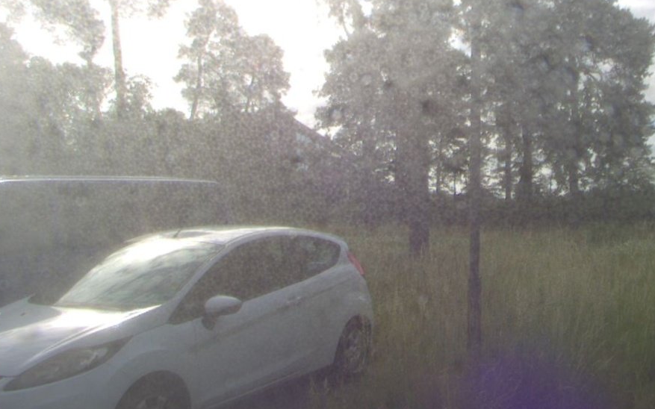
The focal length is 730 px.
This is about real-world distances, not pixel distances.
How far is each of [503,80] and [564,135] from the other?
666cm

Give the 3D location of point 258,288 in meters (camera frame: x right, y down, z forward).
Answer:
(-0.58, 0.69, 6.35)

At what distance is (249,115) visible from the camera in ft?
209

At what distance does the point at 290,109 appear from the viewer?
63.6m

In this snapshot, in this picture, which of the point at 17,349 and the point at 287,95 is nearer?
the point at 17,349

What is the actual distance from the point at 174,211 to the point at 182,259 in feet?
5.34

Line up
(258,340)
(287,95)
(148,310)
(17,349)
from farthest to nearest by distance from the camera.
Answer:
(287,95)
(258,340)
(148,310)
(17,349)

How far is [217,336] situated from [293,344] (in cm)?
90

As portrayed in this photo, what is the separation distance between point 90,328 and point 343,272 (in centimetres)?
262

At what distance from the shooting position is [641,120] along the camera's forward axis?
4496 cm

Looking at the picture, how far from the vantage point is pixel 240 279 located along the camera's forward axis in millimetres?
6418

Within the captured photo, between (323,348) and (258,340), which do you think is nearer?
(258,340)

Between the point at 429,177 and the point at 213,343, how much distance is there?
43.3 ft

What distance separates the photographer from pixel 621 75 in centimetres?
4467

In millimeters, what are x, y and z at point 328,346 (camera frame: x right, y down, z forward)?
(14, 1207, 6476)

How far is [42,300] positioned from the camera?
5565 millimetres

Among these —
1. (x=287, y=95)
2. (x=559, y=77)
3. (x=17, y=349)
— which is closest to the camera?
(x=17, y=349)

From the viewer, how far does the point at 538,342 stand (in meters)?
5.11

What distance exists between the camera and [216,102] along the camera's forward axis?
6702cm

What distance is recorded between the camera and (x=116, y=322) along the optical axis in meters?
4.84

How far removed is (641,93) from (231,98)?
36.1 meters

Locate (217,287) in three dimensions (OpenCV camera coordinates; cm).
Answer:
(-95, 70, 654)

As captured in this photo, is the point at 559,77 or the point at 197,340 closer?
the point at 197,340
